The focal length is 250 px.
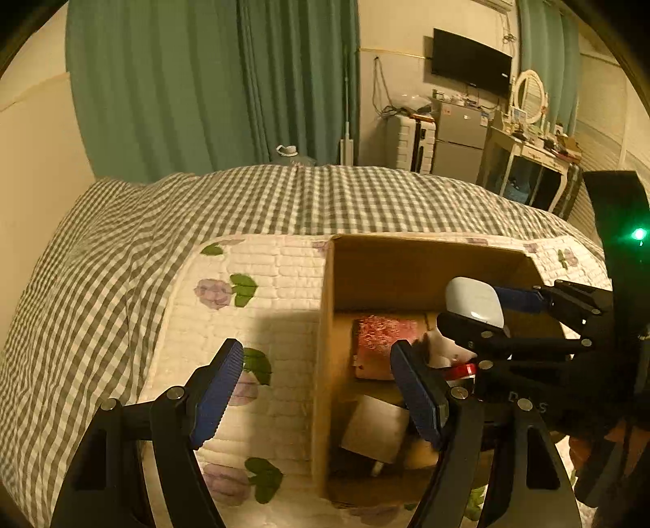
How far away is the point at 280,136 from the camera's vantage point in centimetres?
191.9

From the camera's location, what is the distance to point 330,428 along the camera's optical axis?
194 mm

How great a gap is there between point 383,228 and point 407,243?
0.494 feet

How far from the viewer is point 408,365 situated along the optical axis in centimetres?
9.3

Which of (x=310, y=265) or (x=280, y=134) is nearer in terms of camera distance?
(x=310, y=265)

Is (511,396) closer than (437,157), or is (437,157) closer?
(511,396)

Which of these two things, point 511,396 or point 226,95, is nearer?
point 511,396

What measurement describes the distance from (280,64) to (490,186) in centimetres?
203.5

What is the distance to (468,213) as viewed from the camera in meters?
0.369

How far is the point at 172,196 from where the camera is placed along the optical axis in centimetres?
44.1

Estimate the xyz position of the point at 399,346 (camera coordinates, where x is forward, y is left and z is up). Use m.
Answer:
(0.105, -0.038, -0.031)

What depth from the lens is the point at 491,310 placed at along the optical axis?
0.465 feet

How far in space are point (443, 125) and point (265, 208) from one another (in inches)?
64.06

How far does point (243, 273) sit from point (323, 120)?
200.0 centimetres

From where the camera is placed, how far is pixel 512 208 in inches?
16.20

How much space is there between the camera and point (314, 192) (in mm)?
409

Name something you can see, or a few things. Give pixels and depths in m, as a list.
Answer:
- grey checked bedspread (122, 252): 0.266 m
- red rose-print box (382, 341): 0.243 m

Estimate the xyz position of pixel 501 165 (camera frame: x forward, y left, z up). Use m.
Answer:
(1.442, -1.498, 0.911)
